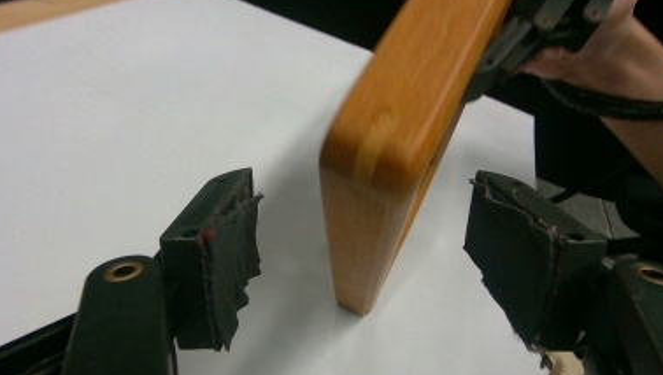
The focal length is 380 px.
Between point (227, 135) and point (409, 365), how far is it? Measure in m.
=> 0.215 m
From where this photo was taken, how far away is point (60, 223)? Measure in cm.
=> 21.8 cm
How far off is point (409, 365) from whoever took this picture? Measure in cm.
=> 20.7 cm
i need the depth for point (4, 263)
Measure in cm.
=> 19.4 cm
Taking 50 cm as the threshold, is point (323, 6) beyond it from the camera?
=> yes
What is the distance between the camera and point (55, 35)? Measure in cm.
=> 35.6 cm
